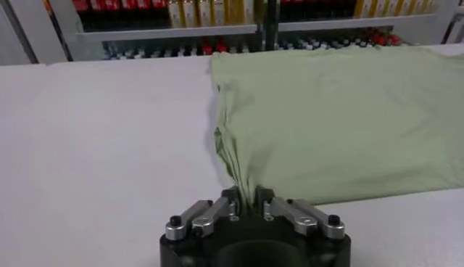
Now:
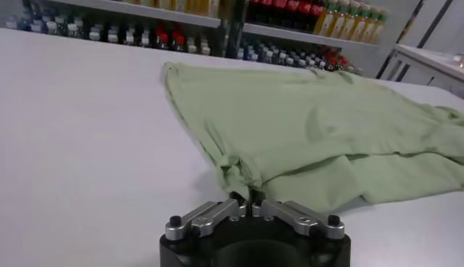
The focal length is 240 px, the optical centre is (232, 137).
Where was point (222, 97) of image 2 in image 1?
[248, 82]
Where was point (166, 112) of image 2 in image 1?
[203, 98]
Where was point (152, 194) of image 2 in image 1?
[191, 147]
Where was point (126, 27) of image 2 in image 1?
[178, 49]
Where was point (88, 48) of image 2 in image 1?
[145, 64]
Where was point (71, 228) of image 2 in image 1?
[142, 166]
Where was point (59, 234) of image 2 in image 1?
[135, 168]
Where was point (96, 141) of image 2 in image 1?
[154, 120]
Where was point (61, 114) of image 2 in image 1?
[132, 107]
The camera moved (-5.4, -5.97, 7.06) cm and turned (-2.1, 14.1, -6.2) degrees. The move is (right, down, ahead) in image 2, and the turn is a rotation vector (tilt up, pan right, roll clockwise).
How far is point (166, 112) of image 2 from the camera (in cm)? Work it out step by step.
Same point in image 1: (203, 98)
Lens distortion: small
With the camera's turn undone = (203, 98) rotated by (2.1, -14.1, 6.2) degrees = (145, 80)
Shift in y = 80 - 112 = -32 px
Pixels from centre = 80 - 137 = -57 px
Depth = (focal length × move down - pixels from centre × move ahead) / shift = (240 × (-5.97) - (-57) × 7.06) / (-32) = (-1432.8 - (-402.42)) / (-32) = -1030.38 / (-32) = 32.2 cm
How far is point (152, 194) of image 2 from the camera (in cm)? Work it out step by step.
Same point in image 1: (191, 147)
Lens distortion: small
With the camera's turn undone = (191, 147) rotated by (2.1, -14.1, 6.2) degrees = (126, 130)
Shift in y = 130 - 194 = -64 px
Pixels from centre = 130 - 137 = -7 px
Depth = (focal length × move down - pixels from centre × move ahead) / shift = (240 × (-5.97) - (-7) × 7.06) / (-64) = (-1432.8 - (-49.42)) / (-64) = -1383.38 / (-64) = 21.6 cm
